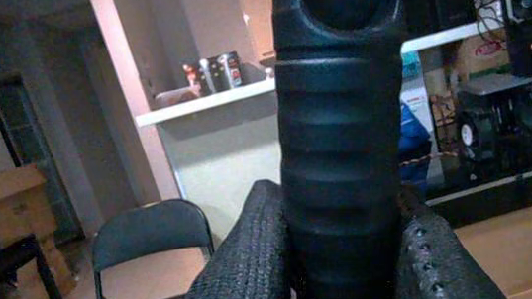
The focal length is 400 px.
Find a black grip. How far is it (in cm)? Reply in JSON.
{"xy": [338, 36], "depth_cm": 6.5}
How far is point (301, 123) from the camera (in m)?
0.071
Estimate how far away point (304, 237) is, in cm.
7.8
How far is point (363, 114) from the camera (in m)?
0.069
